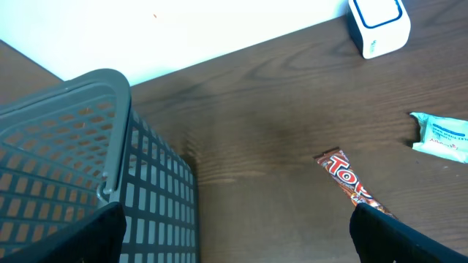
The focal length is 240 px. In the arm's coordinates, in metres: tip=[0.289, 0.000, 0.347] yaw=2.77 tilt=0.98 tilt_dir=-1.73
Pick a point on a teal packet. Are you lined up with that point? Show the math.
Teal packet: at (444, 131)
Spot straight below the gripper: (297, 248)
Offset right in the image ≈ 0.254 m
Offset up in the image ≈ 0.170 m
Image right, in the arm's axes = (cos(yaw), sin(yaw)) = (cos(2.77), sin(2.77)) = (-0.932, 0.363)
Image up, in the arm's axes = (-sin(yaw), cos(yaw)) = (-0.363, -0.932)
Move = offset right × image right + offset up × image up = 0.254 × (-0.932, 0.363) + 0.170 × (-0.363, -0.932) = (-0.298, -0.066) m
Goal = tip + move = (0.289, 0.000) + (-0.298, -0.066) = (-0.009, -0.066) m
Distance to move = √((-0.298)² + (-0.066)²) = 0.305 m
Lined up (within 0.02 m)? 0.305 ≥ 0.02, so no
